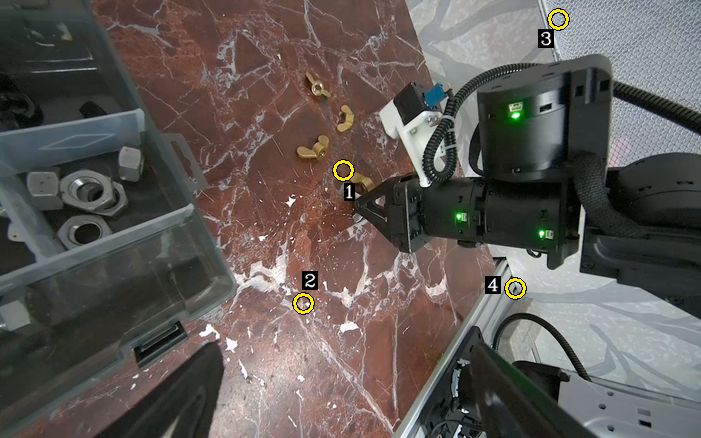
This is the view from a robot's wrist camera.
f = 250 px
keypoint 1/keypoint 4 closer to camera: keypoint 1
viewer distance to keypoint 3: 37 cm
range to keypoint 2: 27 cm
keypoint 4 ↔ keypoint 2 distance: 57 cm
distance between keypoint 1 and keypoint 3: 40 cm
